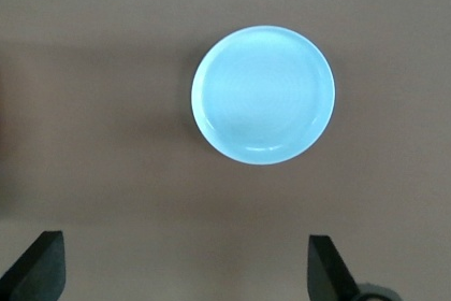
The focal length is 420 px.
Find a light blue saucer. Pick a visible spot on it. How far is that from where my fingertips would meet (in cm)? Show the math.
Where the fingertips would meet: pixel (190, 244), depth ≈ 16.4 cm
Light blue saucer: pixel (263, 83), depth ≈ 54.8 cm
Forward = object depth - fingertip depth = 54.8 - 16.4 = 38.4 cm
Right of the fingertips ≈ 7.1 cm
Down from the fingertips ≈ -7.3 cm
Distance = √(forward² + right² + down²) = √(38.4² + 7.1² + (-7.3)²) = 39.7 cm
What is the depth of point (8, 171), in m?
0.57
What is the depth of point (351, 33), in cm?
53.4
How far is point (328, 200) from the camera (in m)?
0.59
